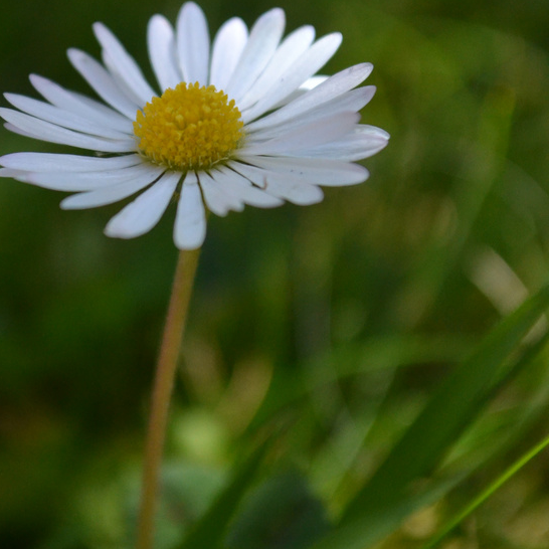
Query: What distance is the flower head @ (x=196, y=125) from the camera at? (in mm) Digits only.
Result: 82
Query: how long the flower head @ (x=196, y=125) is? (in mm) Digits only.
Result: 24
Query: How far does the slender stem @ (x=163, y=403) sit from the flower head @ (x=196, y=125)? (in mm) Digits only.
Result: 17
